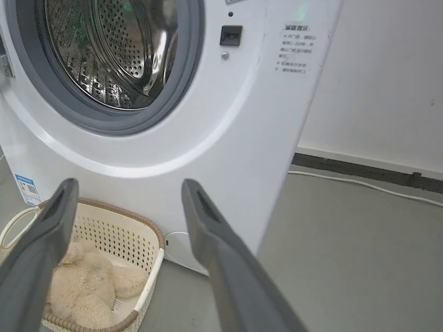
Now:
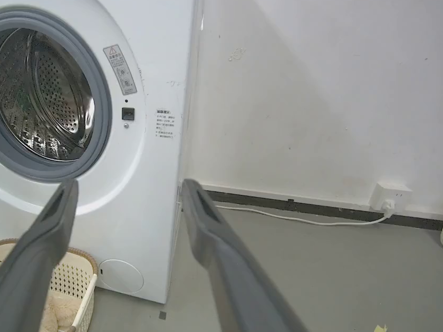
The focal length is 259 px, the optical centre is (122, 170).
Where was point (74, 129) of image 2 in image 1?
[139, 74]
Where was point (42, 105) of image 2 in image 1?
[102, 43]
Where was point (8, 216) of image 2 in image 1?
[64, 170]
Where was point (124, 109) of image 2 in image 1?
[225, 29]
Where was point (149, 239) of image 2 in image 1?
[235, 216]
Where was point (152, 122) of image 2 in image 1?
[274, 47]
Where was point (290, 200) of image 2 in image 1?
[416, 174]
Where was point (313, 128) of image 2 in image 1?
out of view
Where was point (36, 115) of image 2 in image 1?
[96, 56]
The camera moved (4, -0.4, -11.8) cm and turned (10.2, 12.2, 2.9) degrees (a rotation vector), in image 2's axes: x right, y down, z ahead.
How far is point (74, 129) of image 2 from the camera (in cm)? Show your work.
In image 1: (139, 74)
Lens distortion: small
Without the rotation = (139, 74) rotated by (-10.2, -12.2, -2.9) degrees = (80, 124)
Parallax in x = 80 - 74 = 6 px, too small to triangulate
Estimated depth ~ 89.3 cm
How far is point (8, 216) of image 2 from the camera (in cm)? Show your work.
In image 1: (64, 170)
Lens distortion: small
Without the rotation = (64, 170) rotated by (-10.2, -12.2, -2.9) degrees = (2, 223)
Parallax in y = 223 - 216 = 7 px, too small to triangulate
Estimated depth ~ 64.5 cm
